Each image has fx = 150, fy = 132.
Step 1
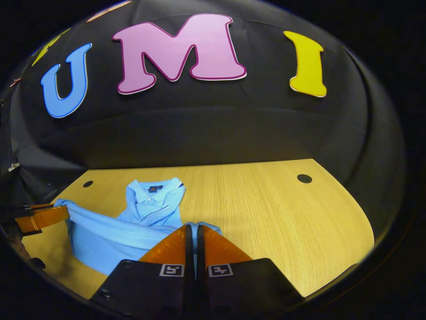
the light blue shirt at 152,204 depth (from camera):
31.8 cm.
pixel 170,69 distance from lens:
28.5 cm.
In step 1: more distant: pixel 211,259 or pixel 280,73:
Pixel 280,73.
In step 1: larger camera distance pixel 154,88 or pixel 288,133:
Pixel 288,133.
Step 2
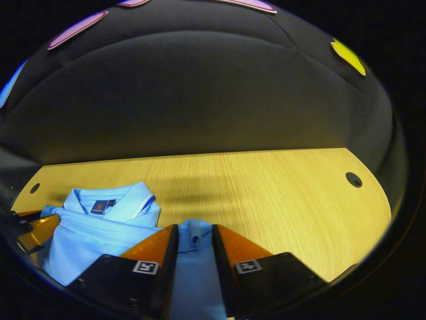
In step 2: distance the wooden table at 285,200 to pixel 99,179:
32.1 cm.
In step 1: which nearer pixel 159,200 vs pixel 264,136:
Pixel 159,200.
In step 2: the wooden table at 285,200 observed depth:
18.2 cm.
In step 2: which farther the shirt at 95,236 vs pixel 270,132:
Pixel 270,132.
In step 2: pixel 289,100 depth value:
18.9 cm.
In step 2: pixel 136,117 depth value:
18.8 cm.
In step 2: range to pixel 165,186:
20.7 cm.
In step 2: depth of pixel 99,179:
20.0 cm.
